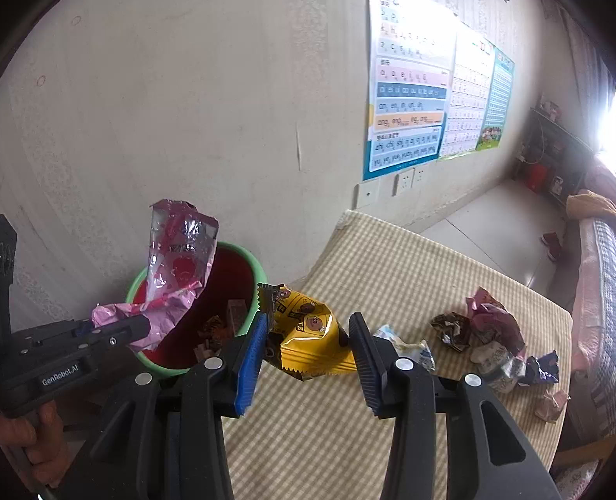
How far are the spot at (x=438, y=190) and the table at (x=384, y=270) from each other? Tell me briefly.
Looks like 79.3 cm.
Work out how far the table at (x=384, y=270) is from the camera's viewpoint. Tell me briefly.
I'd estimate 36.6 cm.
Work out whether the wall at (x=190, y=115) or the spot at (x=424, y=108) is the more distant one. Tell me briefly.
It's the spot at (x=424, y=108).
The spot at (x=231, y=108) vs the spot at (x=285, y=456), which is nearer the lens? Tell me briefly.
The spot at (x=285, y=456), it seems.
